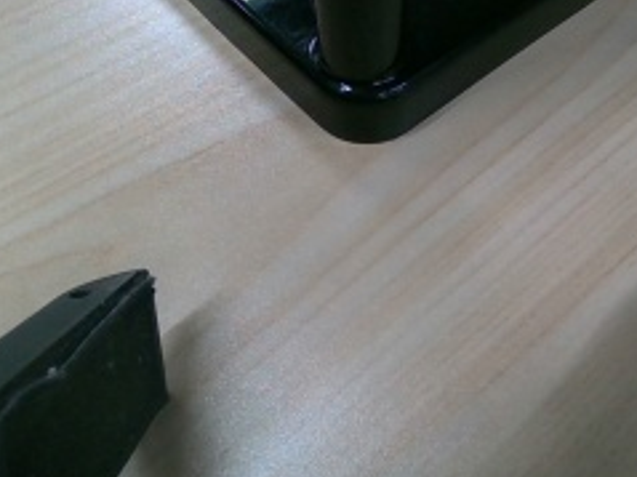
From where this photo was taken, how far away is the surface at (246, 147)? about 12.1cm
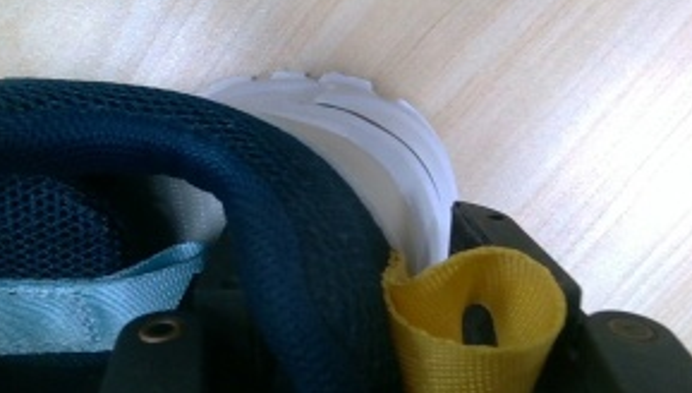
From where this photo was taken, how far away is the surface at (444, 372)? about 6.7cm
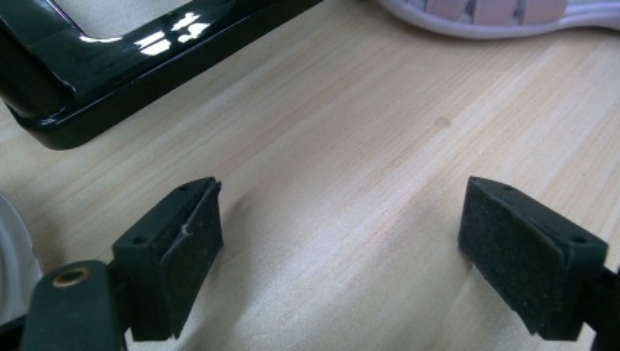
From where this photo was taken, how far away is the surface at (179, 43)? about 13.0cm
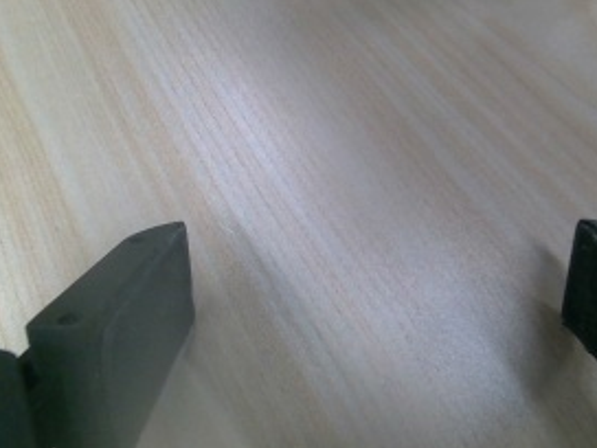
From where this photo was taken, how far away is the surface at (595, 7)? about 12.4cm
